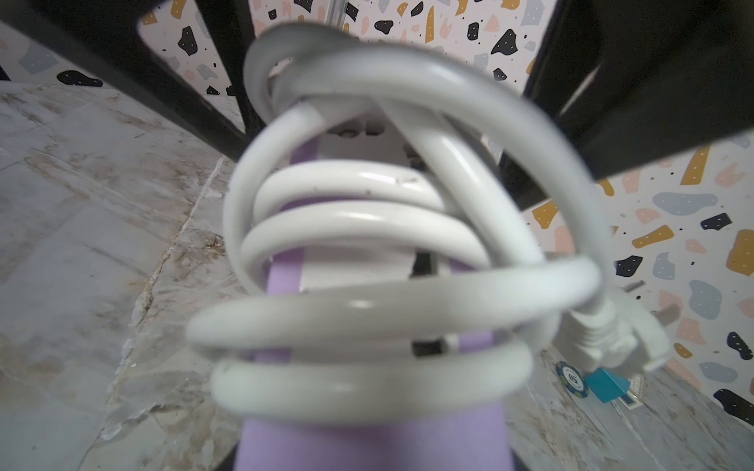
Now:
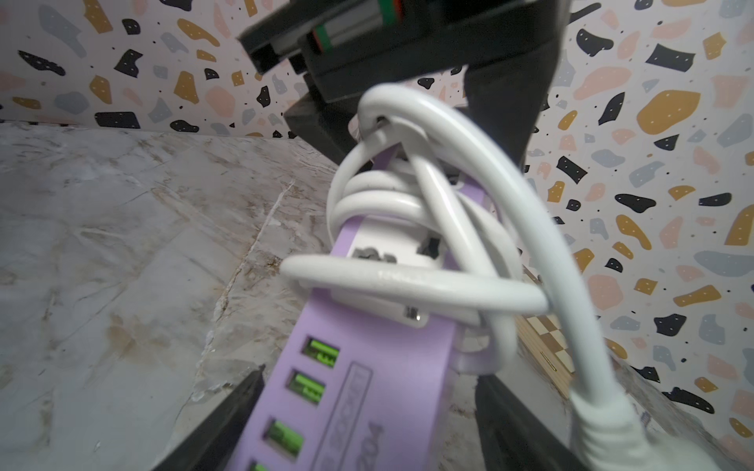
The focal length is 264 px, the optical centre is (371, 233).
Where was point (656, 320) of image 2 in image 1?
[616, 263]
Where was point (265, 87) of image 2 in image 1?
[188, 28]
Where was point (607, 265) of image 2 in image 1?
hidden
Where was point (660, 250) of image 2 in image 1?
[622, 195]
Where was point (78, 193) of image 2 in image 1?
out of view
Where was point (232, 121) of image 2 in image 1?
hidden
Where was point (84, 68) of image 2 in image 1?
out of view
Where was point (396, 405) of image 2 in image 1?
out of view
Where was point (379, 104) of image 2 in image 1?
moved
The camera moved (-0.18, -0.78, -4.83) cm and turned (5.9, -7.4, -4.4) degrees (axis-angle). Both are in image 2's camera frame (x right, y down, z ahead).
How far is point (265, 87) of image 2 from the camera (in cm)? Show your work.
Match in image 1: (188, 28)
Lens distortion: small, but non-square pixels can throw off triangulation
Depth by eye ≈ 60.2 cm
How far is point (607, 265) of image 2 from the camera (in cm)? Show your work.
Match in image 1: hidden, so can't triangulate
Depth by eye ≈ 48.2 cm
